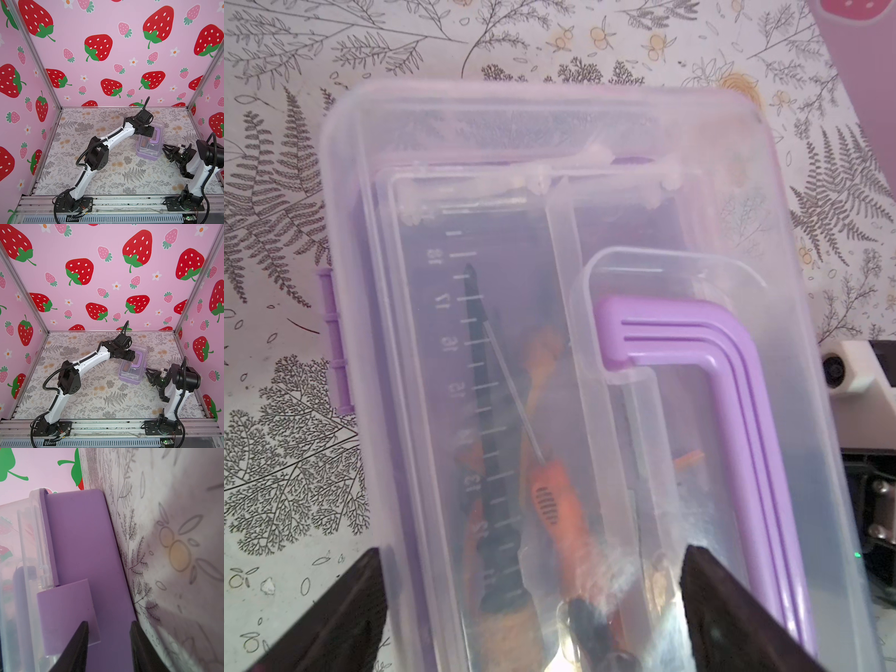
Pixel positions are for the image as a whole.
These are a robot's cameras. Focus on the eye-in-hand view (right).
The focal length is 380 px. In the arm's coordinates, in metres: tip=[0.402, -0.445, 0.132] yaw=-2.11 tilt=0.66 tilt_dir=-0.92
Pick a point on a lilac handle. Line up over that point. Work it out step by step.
Lilac handle: at (713, 348)
Where the gripper would land: (473, 480)
Gap right in the image ≈ 0.053 m
Gap up in the image ≈ 0.052 m
Image right, in the arm's axes = (cos(yaw), sin(yaw)) = (cos(-2.11), sin(-2.11)) = (-0.513, -0.858)
Image up, in the arm's axes = (-sin(yaw), cos(yaw)) = (0.858, -0.513)
Move = gap right × image right + gap up × image up = 0.053 × (-0.513, -0.858) + 0.052 × (0.858, -0.513) = (0.017, -0.072) m
Target = tip + move = (0.402, -0.445) + (0.017, -0.072) = (0.419, -0.517) m
Distance to move = √(0.017² + (-0.072)²) = 0.074 m
Lined up already (within 0.02 m)? 0.074 ≥ 0.02, so no
